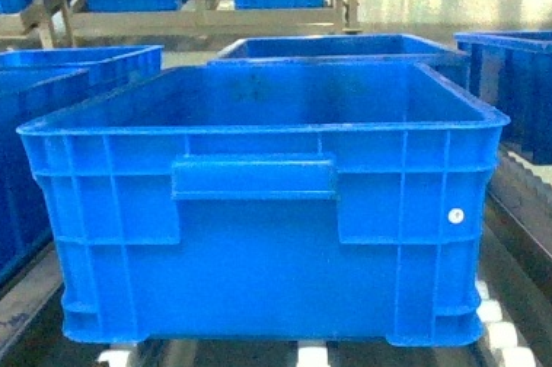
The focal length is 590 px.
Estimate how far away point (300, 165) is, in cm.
35.5
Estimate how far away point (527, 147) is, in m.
0.870
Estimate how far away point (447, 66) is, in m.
0.787
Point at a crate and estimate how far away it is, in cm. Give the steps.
Pixel: (273, 201)
Opposite edges: (47, 199), (481, 205)
Apparent size = √((481 - 47)² + (205 - 199)²) = 434 px
Actual size ≈ 28.9 cm
Depth = focal length × actual size / apparent size = 590 × 28.9 / 434 = 39.3 cm
